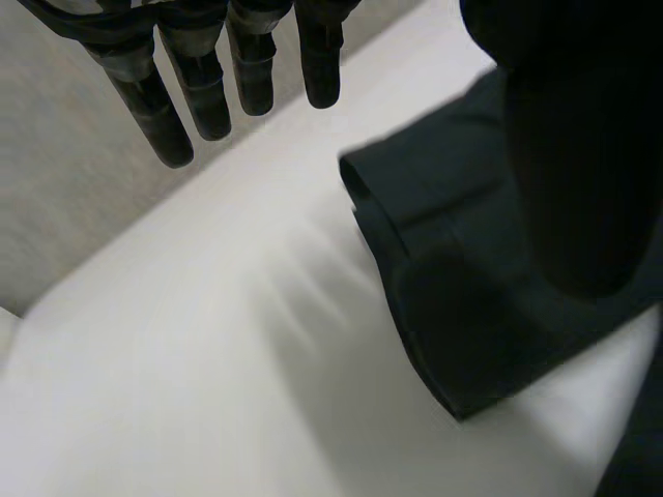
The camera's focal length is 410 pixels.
Point (269, 260) is how far from the camera in meters?
Answer: 0.378
Less than 0.1 m between the lens and point (549, 431)? Return a boolean.
Answer: false
How far does the camera sit from point (395, 376) in meters?
Answer: 0.248
Is point (63, 307) farther from the camera than point (338, 252)? Return a boolean.
Answer: true
Please report the distance between the lens and point (195, 189). [meters]
Answer: 0.572
Depth reading at point (477, 56) in meters?
Answer: 0.441
